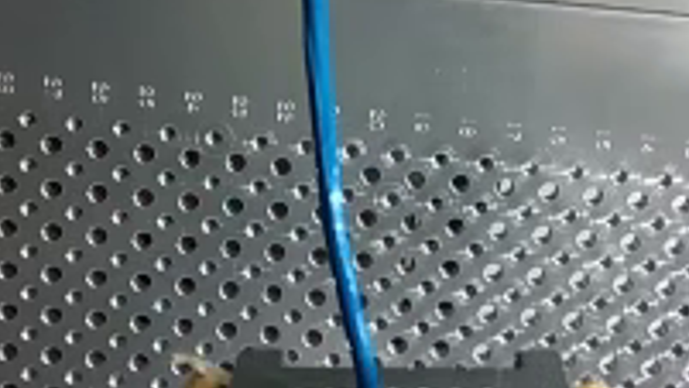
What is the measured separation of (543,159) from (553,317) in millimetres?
75

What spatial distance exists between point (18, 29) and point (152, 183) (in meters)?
0.08

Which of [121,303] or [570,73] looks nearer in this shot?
[570,73]

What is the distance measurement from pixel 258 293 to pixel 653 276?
0.18 m

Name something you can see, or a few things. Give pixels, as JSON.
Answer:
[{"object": "blue cable", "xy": [320, 77]}]

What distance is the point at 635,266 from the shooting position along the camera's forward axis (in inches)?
18.24

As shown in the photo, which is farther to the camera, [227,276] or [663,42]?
[227,276]

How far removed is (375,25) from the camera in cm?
44.1

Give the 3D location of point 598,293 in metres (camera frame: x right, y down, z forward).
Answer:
(0.117, 0.046, 0.467)

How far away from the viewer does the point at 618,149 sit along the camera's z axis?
450 mm

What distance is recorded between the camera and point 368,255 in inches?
18.44

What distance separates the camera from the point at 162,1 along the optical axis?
0.44m

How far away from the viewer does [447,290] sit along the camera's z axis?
46.9cm

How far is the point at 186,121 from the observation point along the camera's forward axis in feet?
1.49

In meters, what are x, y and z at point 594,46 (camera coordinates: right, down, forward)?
(0.106, -0.063, 0.440)

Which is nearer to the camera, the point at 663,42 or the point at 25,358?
the point at 663,42

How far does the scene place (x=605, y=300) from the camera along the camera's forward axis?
46.8cm

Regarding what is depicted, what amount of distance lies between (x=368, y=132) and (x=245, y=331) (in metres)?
0.11
